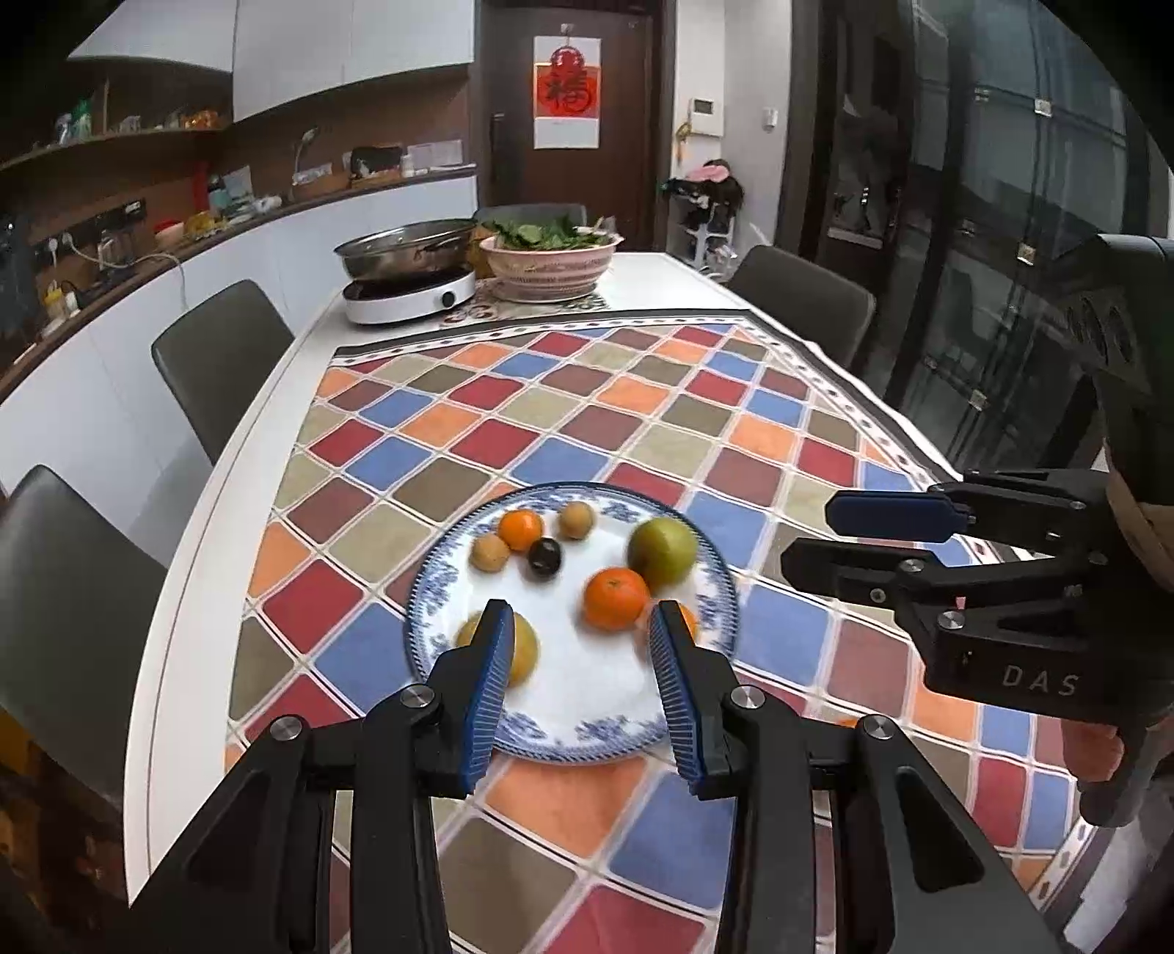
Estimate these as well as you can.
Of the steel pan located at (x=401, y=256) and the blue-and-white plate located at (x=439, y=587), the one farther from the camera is the steel pan.
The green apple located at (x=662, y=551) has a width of 5 centimeters.
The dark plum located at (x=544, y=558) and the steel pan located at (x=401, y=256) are 59 centimeters apart.
